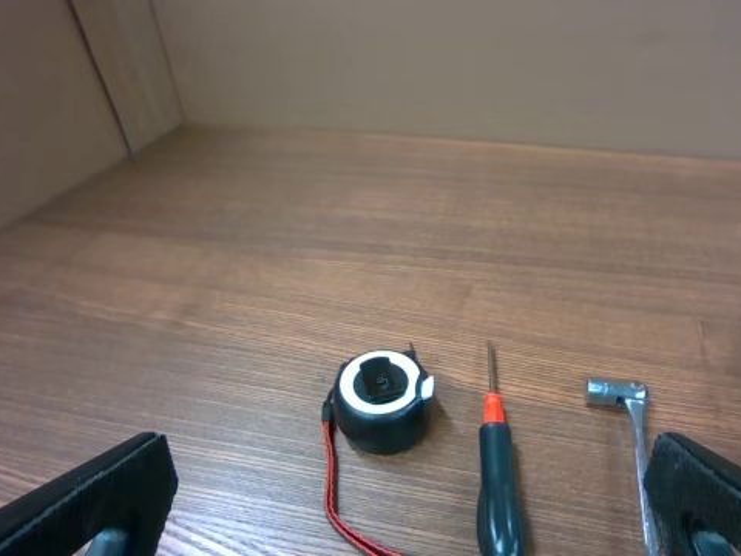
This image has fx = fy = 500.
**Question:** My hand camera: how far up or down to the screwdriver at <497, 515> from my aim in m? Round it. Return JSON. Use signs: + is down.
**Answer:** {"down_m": 0.12}

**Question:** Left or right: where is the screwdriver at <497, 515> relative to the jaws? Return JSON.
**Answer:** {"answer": "right"}

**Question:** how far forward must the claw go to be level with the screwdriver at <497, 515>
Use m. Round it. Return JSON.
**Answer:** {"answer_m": 0.09}

